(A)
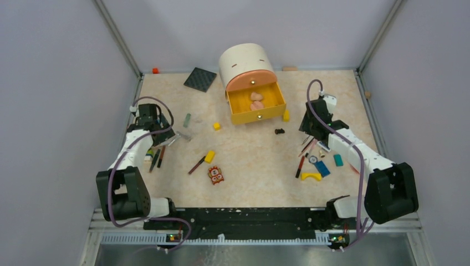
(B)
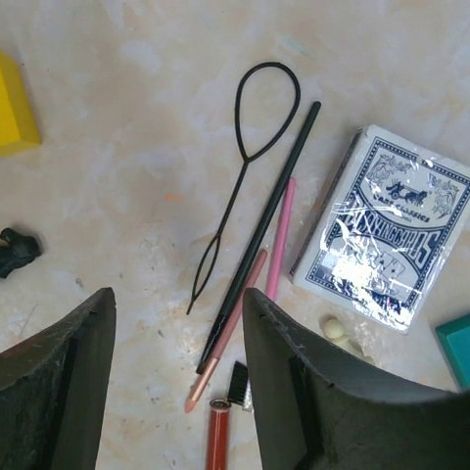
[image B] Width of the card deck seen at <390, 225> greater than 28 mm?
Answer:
Yes
